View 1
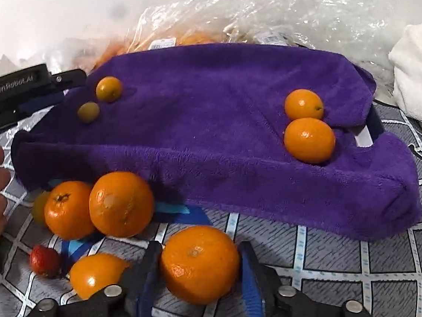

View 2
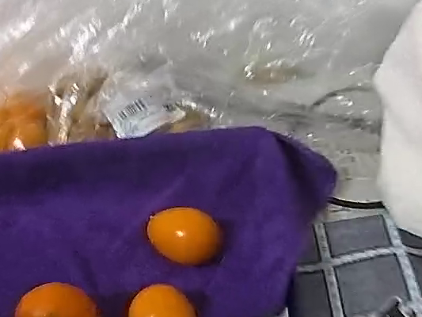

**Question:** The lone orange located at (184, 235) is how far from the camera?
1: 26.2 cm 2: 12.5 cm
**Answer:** 1

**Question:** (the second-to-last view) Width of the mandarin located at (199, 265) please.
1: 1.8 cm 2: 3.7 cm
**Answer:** 2

